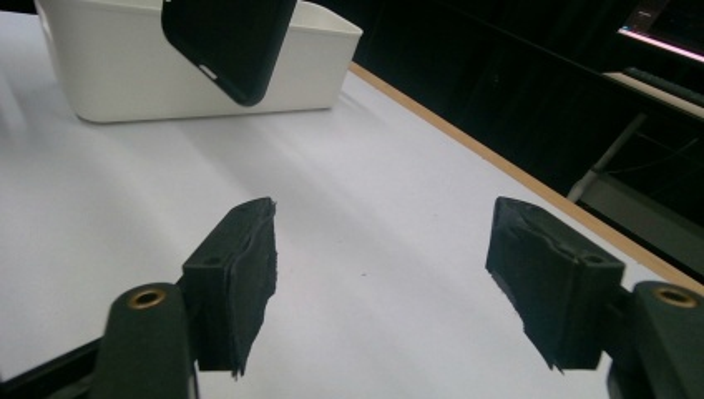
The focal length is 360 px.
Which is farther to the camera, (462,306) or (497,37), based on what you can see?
(497,37)

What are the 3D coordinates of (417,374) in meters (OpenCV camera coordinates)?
(0.037, 0.097, 0.199)

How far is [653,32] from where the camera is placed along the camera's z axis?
1255 mm

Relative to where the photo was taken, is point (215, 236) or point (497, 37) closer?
point (215, 236)

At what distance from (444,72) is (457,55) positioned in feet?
0.265

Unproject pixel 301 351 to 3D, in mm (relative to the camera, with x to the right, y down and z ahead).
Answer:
(-26, 81, 191)

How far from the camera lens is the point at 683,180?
1422 millimetres

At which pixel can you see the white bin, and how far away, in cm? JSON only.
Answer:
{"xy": [125, 78], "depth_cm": 27.4}

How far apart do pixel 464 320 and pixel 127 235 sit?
0.220 metres

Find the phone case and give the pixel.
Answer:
[226,40]

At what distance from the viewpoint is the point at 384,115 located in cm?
48.2

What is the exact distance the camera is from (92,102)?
0.894 ft

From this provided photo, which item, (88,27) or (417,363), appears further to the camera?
(88,27)

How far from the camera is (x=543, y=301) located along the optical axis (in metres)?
0.078

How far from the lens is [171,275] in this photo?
0.204 metres

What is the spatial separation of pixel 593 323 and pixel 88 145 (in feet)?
1.047

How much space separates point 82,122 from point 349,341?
26.9cm

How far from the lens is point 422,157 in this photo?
0.418 m

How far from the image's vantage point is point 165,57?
0.919 ft
